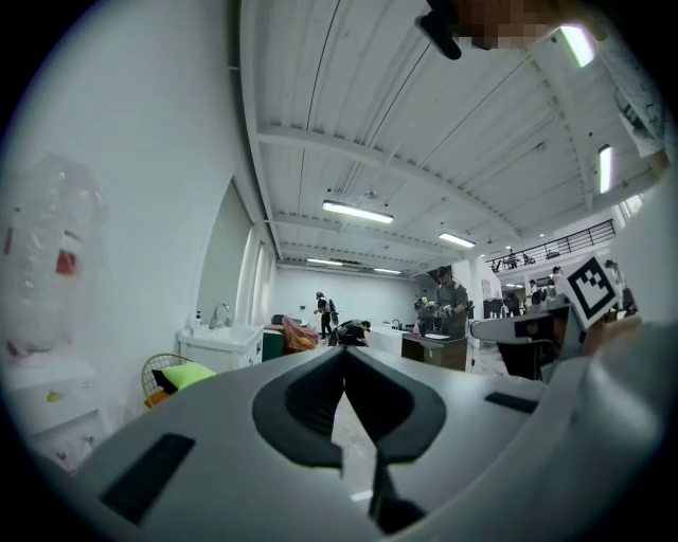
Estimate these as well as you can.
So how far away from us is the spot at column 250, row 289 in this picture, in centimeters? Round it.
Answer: 259
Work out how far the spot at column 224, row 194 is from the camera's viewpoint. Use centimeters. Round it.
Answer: 126
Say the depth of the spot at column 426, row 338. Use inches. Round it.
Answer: 69
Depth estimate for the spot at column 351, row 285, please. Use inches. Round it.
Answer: 185
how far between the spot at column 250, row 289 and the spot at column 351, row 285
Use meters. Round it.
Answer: 2.84
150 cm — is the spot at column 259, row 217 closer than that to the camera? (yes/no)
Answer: no
